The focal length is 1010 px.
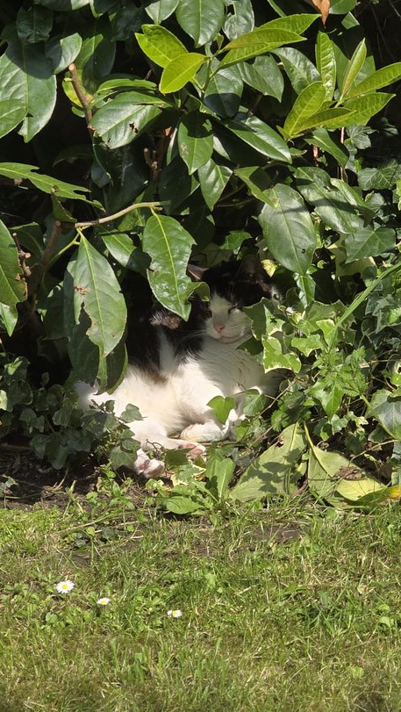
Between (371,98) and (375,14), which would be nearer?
(371,98)

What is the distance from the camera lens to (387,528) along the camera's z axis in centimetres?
294

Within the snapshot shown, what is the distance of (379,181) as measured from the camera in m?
3.75

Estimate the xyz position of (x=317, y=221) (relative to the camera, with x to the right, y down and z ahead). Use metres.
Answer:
(0.42, -0.48, 3.64)

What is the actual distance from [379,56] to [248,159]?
1409 mm

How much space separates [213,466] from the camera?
3.26 meters

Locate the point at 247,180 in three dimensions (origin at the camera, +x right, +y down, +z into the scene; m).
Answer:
(0.14, -0.52, 3.02)

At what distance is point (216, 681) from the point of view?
2.33 m

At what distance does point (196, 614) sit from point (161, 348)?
157 centimetres

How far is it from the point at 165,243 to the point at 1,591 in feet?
3.55

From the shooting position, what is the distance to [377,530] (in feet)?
9.67

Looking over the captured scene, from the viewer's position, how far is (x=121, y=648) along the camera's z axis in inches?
97.8

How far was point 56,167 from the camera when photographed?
148 inches

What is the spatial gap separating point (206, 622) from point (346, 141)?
1944 mm

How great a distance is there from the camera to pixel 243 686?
231cm

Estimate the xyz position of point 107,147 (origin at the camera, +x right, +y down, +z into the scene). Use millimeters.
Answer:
(-276, -619, 3034)

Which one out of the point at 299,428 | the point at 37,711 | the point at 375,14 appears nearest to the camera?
the point at 37,711

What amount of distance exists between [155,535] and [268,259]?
1.20 m

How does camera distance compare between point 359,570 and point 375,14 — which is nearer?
point 359,570

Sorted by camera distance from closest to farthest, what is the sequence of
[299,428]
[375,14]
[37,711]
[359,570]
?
1. [37,711]
2. [359,570]
3. [299,428]
4. [375,14]

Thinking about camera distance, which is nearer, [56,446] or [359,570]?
[359,570]

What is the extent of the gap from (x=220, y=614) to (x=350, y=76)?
1760 millimetres

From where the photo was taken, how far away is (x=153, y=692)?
2.31 meters
